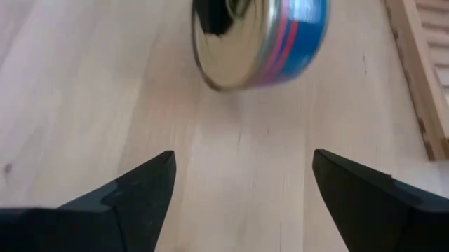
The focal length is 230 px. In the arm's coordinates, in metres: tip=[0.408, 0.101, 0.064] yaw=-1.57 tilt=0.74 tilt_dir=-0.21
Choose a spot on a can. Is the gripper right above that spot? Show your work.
Can: at (255, 56)
Going straight down, the gripper lands at: (222, 181)
Gap right in the image ≈ 0.001 m
Gap up in the image ≈ 0.050 m
Image right, in the arm's axes = (cos(yaw), sin(yaw)) = (cos(-1.57), sin(-1.57)) = (0.001, -1.000)
Image up, in the arm's axes = (-sin(yaw), cos(yaw)) = (1.000, 0.001)
Move = gap right × image right + gap up × image up = 0.001 × (0.001, -1.000) + 0.050 × (1.000, 0.001) = (0.050, -0.001) m
New position = tip + move = (0.408, 0.101) + (0.050, -0.001) = (0.458, 0.100) m
Distance to move = √(0.050² + (-0.001)²) = 0.050 m
Lined up (within 0.02 m)? 0.050 ≥ 0.02, so no
